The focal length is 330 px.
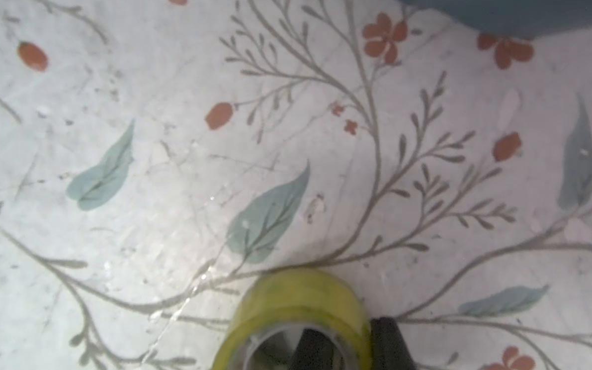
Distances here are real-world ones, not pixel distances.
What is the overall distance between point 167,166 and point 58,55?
0.04 meters

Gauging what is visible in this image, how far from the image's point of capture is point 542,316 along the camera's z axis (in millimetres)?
100

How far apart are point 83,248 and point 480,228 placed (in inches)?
4.55

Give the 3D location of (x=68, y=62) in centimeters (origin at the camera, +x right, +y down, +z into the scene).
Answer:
(-6.0, -3.1, 9.8)

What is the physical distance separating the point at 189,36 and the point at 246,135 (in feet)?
0.10

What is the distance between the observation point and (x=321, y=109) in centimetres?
9.4

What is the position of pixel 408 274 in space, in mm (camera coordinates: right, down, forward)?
(35, 25, 101)

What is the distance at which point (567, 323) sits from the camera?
9.9 cm

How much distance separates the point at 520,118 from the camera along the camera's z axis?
0.09m

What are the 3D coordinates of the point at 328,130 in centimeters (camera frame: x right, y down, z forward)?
(1.0, -1.5, 9.5)

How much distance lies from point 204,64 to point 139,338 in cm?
7.6

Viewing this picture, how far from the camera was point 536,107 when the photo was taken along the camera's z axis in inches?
3.44

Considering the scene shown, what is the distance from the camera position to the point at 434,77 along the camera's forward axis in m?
0.09

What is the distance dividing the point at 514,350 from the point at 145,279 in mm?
115

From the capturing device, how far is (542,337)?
10.1 cm

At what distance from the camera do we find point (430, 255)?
9.9cm

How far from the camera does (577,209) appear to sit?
0.09 m

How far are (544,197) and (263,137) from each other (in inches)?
3.41
